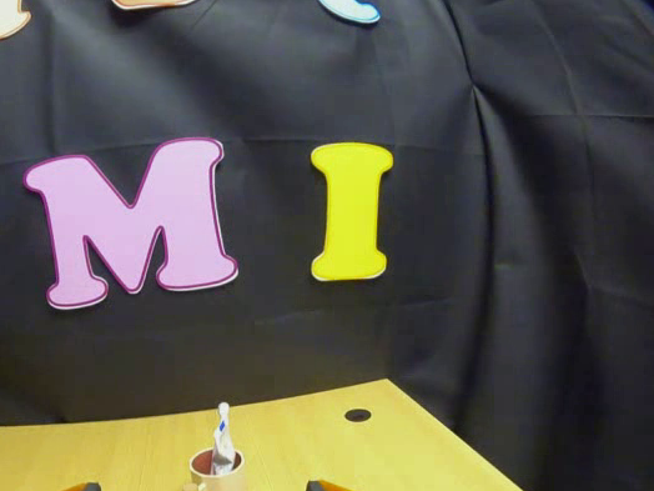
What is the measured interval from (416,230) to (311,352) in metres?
0.390

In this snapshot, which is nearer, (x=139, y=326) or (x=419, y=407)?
(x=139, y=326)

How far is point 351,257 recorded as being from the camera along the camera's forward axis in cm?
84.6

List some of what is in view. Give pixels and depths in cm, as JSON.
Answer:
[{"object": "toothpaste", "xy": [221, 434], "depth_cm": 45.3}]

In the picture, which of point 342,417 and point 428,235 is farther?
point 428,235

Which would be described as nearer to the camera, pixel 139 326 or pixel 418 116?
pixel 139 326

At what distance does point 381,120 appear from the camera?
2.788ft

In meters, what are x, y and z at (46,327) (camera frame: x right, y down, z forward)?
(-0.516, 0.162, 0.598)

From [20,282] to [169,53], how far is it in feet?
1.890

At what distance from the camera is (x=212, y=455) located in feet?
1.571

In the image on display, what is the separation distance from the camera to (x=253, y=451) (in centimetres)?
63.5

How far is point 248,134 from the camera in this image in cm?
73.3

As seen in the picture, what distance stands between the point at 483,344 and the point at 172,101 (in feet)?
2.923

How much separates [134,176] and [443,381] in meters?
0.877

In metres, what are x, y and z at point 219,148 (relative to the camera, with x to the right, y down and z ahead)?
(-0.186, -0.209, 0.708)

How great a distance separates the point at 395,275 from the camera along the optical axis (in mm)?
896

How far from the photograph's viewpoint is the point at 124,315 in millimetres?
661

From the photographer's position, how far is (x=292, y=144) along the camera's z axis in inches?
30.34
